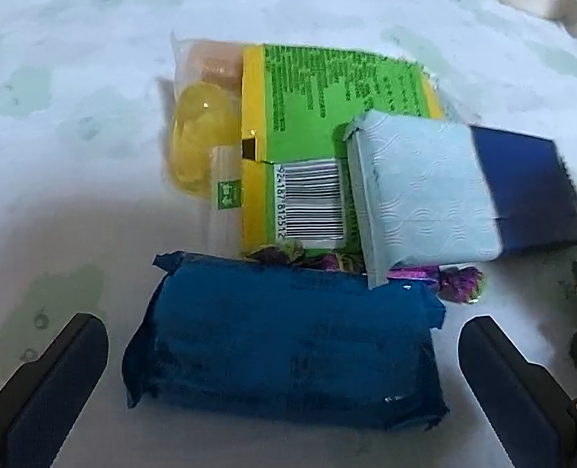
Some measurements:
- What's the depth to the blue packet seen at (286, 340)? (in centimetres) Tell me briefly.
- I'd estimate 11.5 centimetres.
- Distance from the desk seen at (78, 36) to the green box seen at (319, 102)? (in centimetres) Tell me briefly.
- Close to 24.5 centimetres.
- Measure the straight-line distance from the blue packet seen at (286, 340) to the yellow packet seen at (200, 128). (in centimetres) Tell me briefly.
- ~8.9 centimetres
- So how far away from us is the purple candy seen at (456, 281) in this picture? (in centimetres) Tell me briefly.
- Maybe 13.9 centimetres.
- The tissue pack seen at (456, 191) closer than the yellow packet seen at (200, 128)? Return a boolean.
- True
- What is the distance between the camera and the desk seen at (78, 36)? (in centimetres) Tell me briefly.
- Somewhere near 27.4 centimetres.
- Which is the more faraway one, the spot at (152, 46) or the green box seen at (319, 102)? Tell me briefly.
- The spot at (152, 46).
